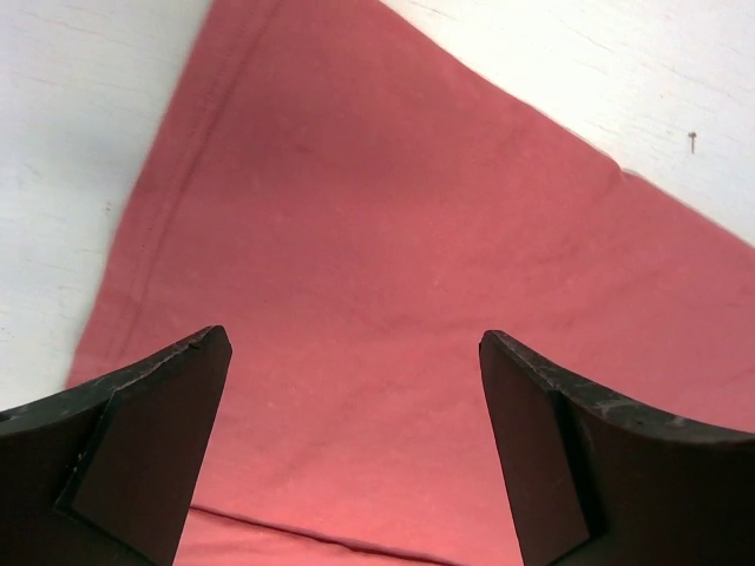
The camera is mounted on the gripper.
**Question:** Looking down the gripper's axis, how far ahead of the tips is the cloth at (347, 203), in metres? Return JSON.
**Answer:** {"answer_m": 0.084}

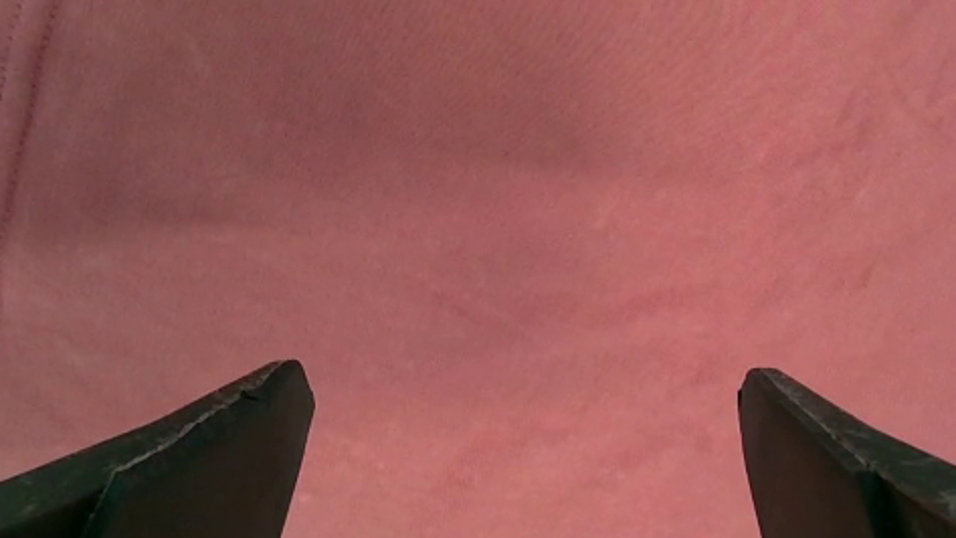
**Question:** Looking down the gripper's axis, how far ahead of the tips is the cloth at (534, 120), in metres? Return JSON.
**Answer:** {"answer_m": 0.067}

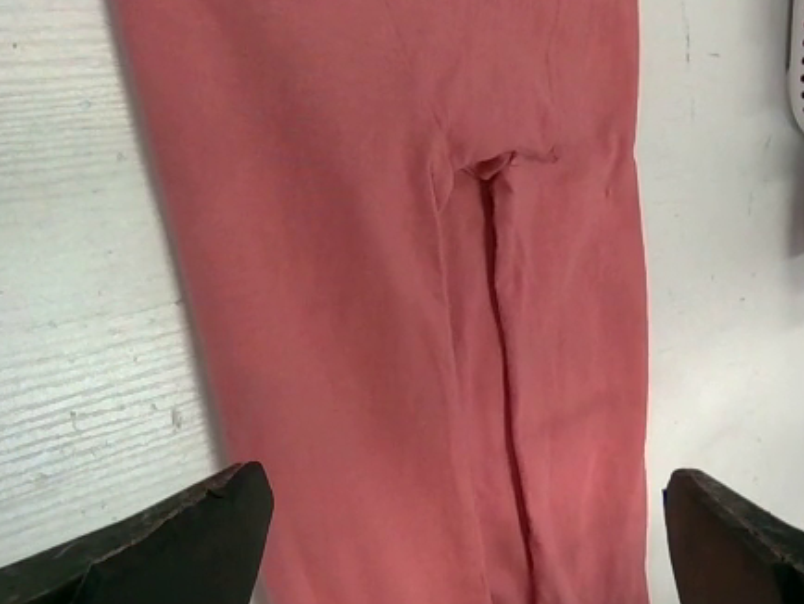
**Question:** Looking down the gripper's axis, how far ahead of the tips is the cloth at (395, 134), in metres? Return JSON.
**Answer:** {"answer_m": 0.182}

